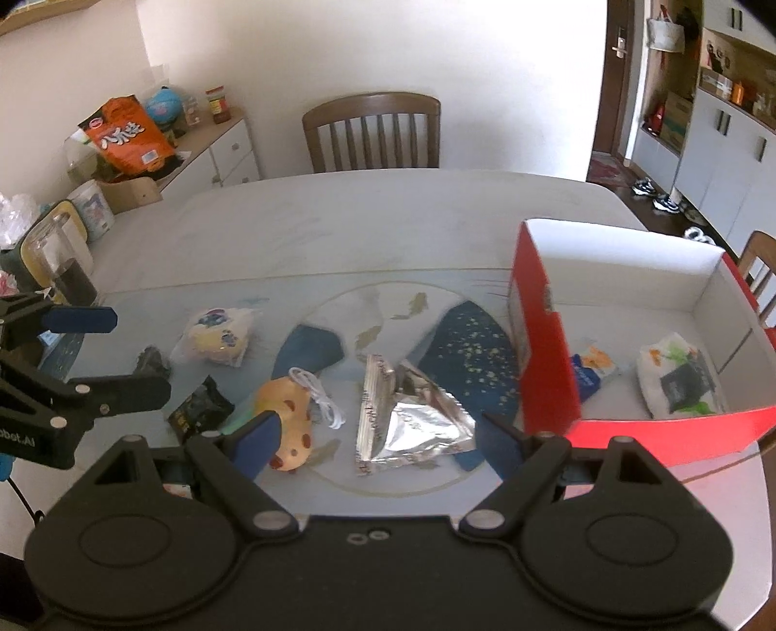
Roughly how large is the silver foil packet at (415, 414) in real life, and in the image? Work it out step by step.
Real size ≈ 9.0 cm
Edges: (360, 414), (469, 414)
Size in pixels = 469 - 360 = 109 px
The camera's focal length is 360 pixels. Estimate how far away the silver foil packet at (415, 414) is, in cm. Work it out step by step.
Depth = focal length × real size / size in pixels = 360 × 9.0 / 109 = 29.7 cm
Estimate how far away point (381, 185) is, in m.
0.602
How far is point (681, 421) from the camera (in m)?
0.168
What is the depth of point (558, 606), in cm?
3.5
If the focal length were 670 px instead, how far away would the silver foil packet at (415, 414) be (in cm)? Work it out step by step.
Depth = focal length × real size / size in pixels = 670 × 9.0 / 109 = 55.3 cm
